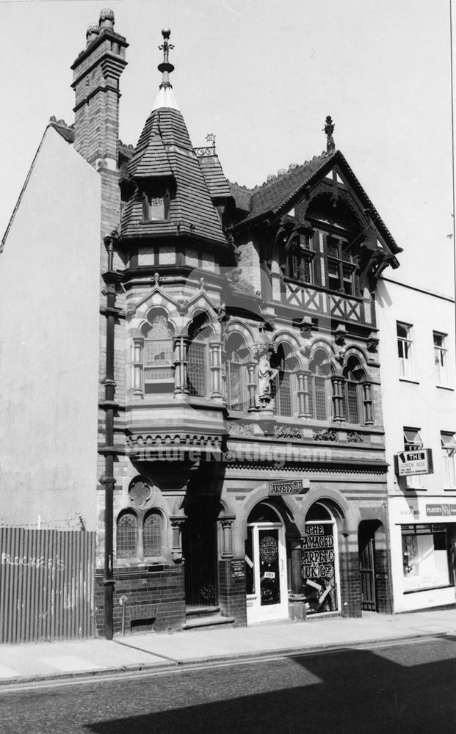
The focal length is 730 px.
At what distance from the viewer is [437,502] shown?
81.9 feet

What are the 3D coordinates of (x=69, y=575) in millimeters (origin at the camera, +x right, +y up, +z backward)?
(-3561, -4673, -16484)

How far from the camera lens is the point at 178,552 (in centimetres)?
1767

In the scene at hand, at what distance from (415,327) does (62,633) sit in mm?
15925

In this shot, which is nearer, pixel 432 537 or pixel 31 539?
pixel 31 539

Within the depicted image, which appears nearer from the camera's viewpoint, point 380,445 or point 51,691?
point 51,691

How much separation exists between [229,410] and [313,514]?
172 inches

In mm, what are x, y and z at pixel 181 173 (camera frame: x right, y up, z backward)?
(-1227, 5130, -19469)

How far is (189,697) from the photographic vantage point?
1048 centimetres

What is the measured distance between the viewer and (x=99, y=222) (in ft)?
61.3

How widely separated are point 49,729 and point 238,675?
4.35 meters

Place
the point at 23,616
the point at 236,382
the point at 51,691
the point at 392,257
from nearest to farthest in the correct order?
the point at 51,691 < the point at 23,616 < the point at 236,382 < the point at 392,257

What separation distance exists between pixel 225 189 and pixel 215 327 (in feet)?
14.5

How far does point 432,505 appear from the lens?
80.9 feet

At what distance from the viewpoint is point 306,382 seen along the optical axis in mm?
21719

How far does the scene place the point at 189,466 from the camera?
17750 mm

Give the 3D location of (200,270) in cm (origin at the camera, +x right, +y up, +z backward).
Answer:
(-71, 247, -1877)

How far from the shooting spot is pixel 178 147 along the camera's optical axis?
65.3 ft

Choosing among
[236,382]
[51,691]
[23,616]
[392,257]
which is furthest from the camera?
[392,257]

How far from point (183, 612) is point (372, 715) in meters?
8.67

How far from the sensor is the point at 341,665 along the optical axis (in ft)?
44.2

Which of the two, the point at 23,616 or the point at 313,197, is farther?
the point at 313,197

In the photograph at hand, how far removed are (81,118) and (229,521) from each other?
1166 cm
